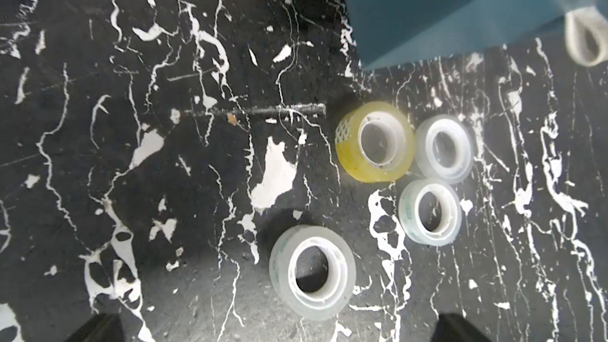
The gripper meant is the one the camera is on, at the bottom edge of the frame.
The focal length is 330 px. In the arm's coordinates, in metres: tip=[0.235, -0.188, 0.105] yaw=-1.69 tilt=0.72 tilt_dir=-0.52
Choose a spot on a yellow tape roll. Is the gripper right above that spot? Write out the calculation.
Yellow tape roll: at (379, 116)
Spot straight below the gripper: (224, 272)
Error right in the picture ≈ 0.094 m
Error up in the picture ≈ 0.088 m
Picture right, in the arm's axes = (cos(yaw), sin(yaw)) = (cos(-1.69), sin(-1.69)) = (-0.119, -0.993)
Picture up, in the arm's axes = (-sin(yaw), cos(yaw)) = (0.993, -0.119)
Move = error right × picture right + error up × picture up = 0.094 × (-0.119, -0.993) + 0.088 × (0.993, -0.119) = (0.076, -0.104) m
Target = tip + move = (0.235, -0.188) + (0.076, -0.104) = (0.311, -0.292) m
Length of the move = √(0.076² + (-0.104)²) = 0.129 m
Lined up (within 0.02 m)? 0.129 ≥ 0.02, so no
